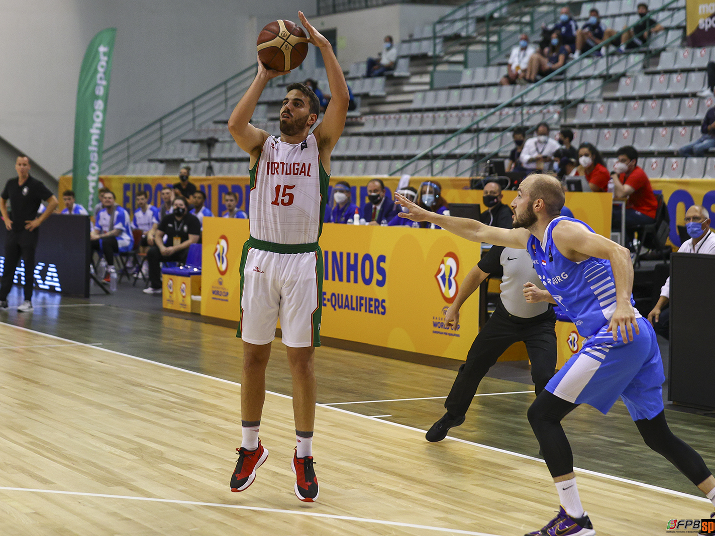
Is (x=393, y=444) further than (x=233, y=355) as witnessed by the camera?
No

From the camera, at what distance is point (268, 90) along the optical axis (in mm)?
26850

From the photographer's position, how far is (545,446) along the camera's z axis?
4.19m

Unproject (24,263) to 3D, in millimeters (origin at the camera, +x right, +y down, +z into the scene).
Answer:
(-4530, -61, 12948)

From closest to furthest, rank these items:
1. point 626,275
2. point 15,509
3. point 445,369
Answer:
point 626,275 → point 15,509 → point 445,369

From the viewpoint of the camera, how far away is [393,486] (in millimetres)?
5210

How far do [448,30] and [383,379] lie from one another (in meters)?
18.1

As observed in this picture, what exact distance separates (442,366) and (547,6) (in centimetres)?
1649

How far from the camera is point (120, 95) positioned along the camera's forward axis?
28.6 meters

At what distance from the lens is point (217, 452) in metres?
5.88

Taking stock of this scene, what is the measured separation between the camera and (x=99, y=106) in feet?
66.6

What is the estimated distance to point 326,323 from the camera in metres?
11.2

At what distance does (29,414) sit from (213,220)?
617 cm

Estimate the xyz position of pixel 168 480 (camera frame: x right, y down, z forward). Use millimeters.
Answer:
(-1033, 1165, 5206)

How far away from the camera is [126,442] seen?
20.0ft

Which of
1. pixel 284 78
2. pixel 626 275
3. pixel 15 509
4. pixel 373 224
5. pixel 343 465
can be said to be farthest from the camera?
pixel 284 78

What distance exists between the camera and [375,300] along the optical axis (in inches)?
414

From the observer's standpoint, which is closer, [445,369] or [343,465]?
[343,465]

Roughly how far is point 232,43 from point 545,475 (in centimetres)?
2642

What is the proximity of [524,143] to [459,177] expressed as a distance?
1.99m

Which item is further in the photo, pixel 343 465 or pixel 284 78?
pixel 284 78

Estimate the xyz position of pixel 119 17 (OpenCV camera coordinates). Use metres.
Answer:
(-7.06, -7.42, 28.22)

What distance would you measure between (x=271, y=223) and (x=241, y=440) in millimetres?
1591
